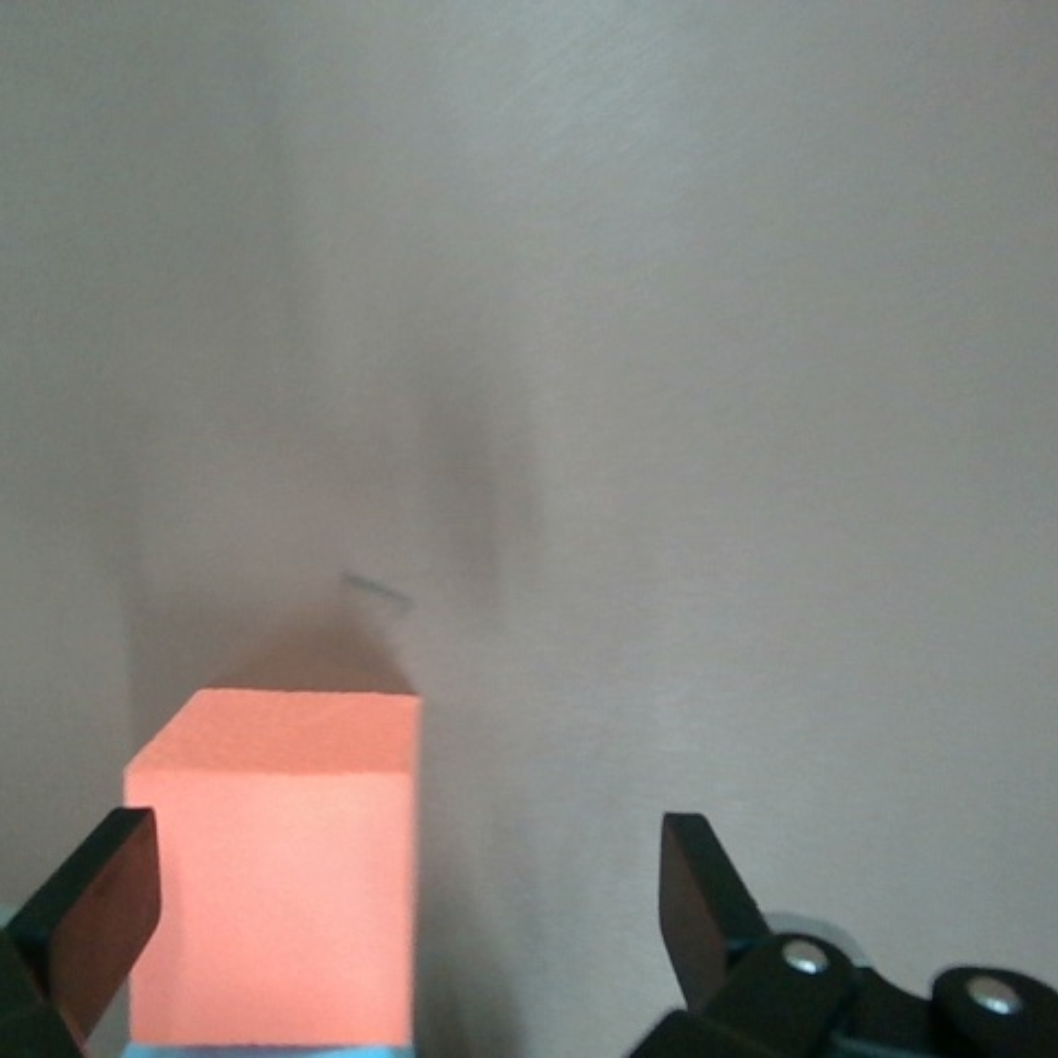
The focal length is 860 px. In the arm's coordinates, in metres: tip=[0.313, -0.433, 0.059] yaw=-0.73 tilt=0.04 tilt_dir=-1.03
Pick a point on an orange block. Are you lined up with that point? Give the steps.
Orange block: at (283, 792)
Going straight down, the gripper lands at: (411, 831)
Offset right in the image ≈ -0.026 m
Offset up in the image ≈ 0.011 m
Image right, in the arm's axes = (cos(yaw), sin(yaw)) = (cos(-0.73), sin(-0.73)) = (0.745, -0.667)
Image up, in the arm's axes = (-sin(yaw), cos(yaw)) = (0.667, 0.745)
Move = offset right × image right + offset up × image up = -0.026 × (0.745, -0.667) + 0.011 × (0.667, 0.745) = (-0.012, 0.026) m
New position = tip + move = (0.313, -0.433) + (-0.012, 0.026) = (0.301, -0.407) m
Length of the move = √((-0.012)² + 0.026²) = 0.029 m
Lined up (within 0.02 m)? 0.029 ≥ 0.02, so no
